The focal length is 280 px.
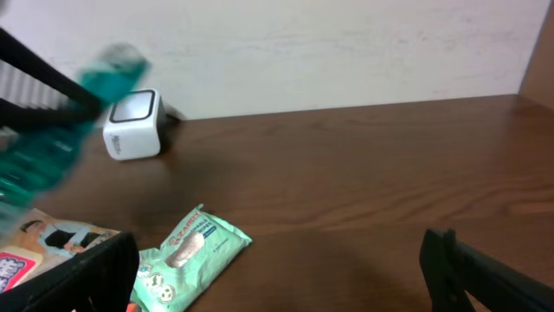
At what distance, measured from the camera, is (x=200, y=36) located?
52.3 cm

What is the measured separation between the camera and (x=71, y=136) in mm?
184

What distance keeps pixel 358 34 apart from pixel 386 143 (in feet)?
0.719

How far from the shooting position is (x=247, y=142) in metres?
0.505

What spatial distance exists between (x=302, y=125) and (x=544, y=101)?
0.474 meters

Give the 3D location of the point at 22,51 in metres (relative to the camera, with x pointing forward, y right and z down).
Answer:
(0.159, -0.143, -0.059)

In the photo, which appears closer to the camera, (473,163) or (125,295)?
(125,295)

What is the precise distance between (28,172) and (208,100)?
1.415 feet

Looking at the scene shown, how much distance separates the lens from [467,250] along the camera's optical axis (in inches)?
2.98

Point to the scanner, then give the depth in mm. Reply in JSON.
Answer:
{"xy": [133, 126], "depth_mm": 452}

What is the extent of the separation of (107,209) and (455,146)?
1.705ft

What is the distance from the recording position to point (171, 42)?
1.727ft

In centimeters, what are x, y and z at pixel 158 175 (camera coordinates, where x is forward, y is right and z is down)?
(43.6, -18.0, 3.2)

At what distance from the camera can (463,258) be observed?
0.074 m

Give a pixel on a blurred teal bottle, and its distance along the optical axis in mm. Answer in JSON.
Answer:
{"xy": [61, 138], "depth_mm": 180}

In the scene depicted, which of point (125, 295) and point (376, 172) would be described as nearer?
point (125, 295)

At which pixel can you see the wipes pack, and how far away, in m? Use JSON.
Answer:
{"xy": [190, 255], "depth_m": 0.260}

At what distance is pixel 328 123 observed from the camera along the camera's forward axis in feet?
1.790

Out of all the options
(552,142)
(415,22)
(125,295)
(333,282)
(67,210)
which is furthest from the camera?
(415,22)

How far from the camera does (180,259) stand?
0.257 meters
